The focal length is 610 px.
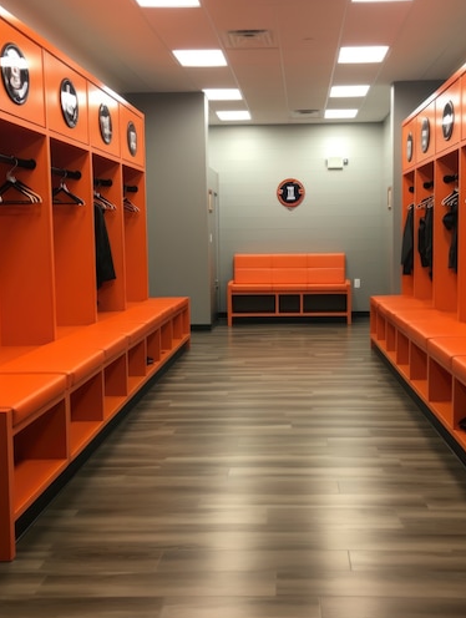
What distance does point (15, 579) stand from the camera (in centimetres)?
224

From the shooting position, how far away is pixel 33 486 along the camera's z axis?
265 cm

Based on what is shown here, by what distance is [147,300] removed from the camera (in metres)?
6.09

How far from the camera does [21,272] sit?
12.1ft

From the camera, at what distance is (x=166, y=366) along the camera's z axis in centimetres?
560

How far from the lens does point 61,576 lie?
2256 millimetres

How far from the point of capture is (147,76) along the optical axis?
22.0 feet

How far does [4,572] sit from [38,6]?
4008 mm

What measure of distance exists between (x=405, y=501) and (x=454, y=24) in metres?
4.07

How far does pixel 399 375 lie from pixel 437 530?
2.47 m

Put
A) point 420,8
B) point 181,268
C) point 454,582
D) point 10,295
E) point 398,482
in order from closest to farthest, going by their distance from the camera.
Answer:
1. point 454,582
2. point 398,482
3. point 10,295
4. point 420,8
5. point 181,268

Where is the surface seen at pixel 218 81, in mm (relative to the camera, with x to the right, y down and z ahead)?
(-164, -2593, 6798)

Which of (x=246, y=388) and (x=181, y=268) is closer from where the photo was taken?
(x=246, y=388)

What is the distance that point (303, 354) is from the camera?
633cm

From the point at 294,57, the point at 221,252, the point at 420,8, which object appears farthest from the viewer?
the point at 221,252

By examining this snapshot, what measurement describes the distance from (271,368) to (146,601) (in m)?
3.70

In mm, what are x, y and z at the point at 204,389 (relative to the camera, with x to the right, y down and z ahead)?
(-225, 647, 4949)

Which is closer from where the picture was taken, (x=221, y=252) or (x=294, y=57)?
(x=294, y=57)

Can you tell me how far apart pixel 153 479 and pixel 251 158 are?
6.95m

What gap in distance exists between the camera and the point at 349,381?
200 inches

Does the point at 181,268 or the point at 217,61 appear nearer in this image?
the point at 217,61

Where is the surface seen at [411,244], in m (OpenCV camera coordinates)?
(1.80, -0.65, 6.03)

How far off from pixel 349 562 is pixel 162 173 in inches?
240
